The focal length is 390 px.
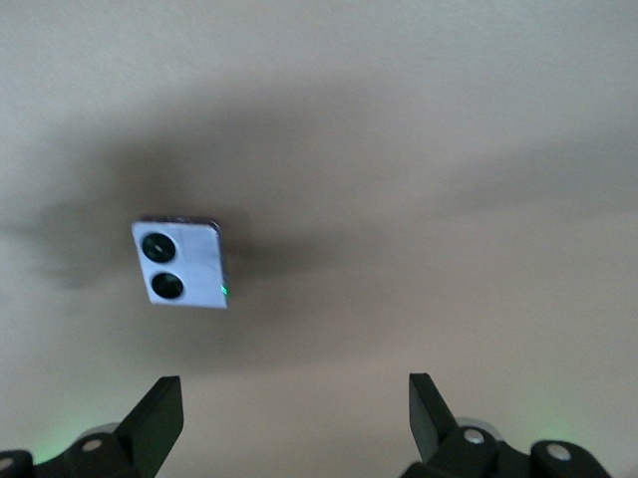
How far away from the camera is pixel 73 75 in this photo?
11.26 inches

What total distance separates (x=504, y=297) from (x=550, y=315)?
4.6 centimetres

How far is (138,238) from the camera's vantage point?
12.78 inches

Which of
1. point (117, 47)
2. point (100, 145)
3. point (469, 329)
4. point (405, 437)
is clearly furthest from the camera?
point (405, 437)

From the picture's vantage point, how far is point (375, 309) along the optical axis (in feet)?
1.172

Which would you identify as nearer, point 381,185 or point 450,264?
point 381,185

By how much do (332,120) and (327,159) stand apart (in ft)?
0.096

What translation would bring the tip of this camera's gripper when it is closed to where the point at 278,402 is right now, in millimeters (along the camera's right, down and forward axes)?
(-38, 124, 270)

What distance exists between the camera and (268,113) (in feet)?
0.926

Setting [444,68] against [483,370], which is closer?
[444,68]

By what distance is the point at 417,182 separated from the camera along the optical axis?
29.6 cm

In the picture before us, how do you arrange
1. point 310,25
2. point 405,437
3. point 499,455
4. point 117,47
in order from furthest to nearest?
point 405,437
point 117,47
point 310,25
point 499,455

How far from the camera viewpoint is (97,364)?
1.419 feet

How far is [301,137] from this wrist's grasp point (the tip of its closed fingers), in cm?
18.5

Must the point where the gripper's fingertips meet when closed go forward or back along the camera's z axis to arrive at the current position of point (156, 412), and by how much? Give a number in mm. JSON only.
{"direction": "back", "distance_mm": 39}

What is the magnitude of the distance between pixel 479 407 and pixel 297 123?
1.122 feet

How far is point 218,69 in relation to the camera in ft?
0.893

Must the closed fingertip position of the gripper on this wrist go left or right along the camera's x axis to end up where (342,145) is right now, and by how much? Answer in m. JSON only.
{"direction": "right", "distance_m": 0.026}

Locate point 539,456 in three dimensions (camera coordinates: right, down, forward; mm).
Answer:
(54, 54, 95)

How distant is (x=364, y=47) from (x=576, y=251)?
9.07 inches

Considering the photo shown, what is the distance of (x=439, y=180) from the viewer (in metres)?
0.293

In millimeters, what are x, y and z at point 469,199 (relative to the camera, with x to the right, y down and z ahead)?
(114, -32, 298)

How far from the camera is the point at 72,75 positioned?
28.6cm

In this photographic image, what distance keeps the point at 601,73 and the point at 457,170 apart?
0.106 metres

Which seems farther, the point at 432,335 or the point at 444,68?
the point at 432,335

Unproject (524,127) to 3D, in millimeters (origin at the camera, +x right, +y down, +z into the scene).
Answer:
(143, -79, 268)

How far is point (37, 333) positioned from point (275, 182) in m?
0.327
